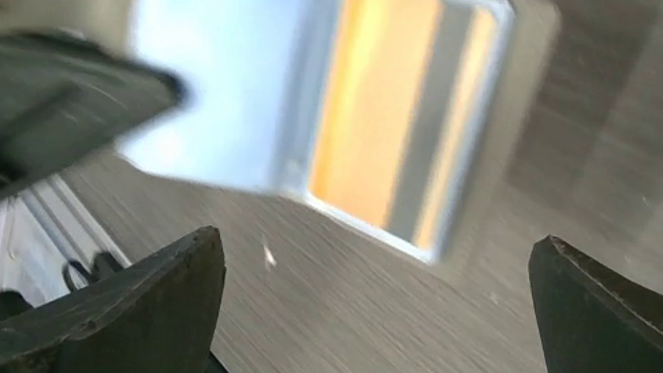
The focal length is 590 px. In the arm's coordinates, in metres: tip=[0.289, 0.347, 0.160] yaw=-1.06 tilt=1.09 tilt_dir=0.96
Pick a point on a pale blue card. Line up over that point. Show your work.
Pale blue card: pixel (216, 71)
Going straight down, the gripper lands at: (585, 230)
Error right in the picture ≈ -0.085 m
Error up in the picture ≈ 0.059 m
Picture right, in the arm's axes = (cos(yaw), sin(yaw)) = (cos(-1.06), sin(-1.06)) = (0.489, -0.872)
Picture up, in the arm's axes = (-sin(yaw), cos(yaw)) = (0.872, 0.489)
Move = error right * picture right + error up * picture up = -0.085 * (0.489, -0.872) + 0.059 * (0.872, 0.489) = (0.010, 0.103) m
Target = tip + move = (0.289, 0.347) + (0.010, 0.103) = (0.299, 0.450) m
Distance to move = sqrt(0.010^2 + 0.103^2) = 0.103 m
Lined up already (within 0.02 m)? 0.103 >= 0.02, so no
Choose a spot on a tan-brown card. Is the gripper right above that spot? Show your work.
Tan-brown card: pixel (372, 103)
Going straight down, the gripper lands at: (585, 230)
Error right in the picture ≈ -0.037 m
Error up in the picture ≈ 0.046 m
Picture right, in the arm's axes = (cos(yaw), sin(yaw)) = (cos(-1.06), sin(-1.06)) = (0.489, -0.872)
Picture up, in the arm's axes = (-sin(yaw), cos(yaw)) = (0.872, 0.489)
Move = error right * picture right + error up * picture up = -0.037 * (0.489, -0.872) + 0.046 * (0.872, 0.489) = (0.022, 0.055) m
Target = tip + move = (0.289, 0.347) + (0.022, 0.055) = (0.311, 0.402) m
Distance to move = sqrt(0.022^2 + 0.055^2) = 0.059 m
Lined up (within 0.02 m)? 0.059 >= 0.02, so no
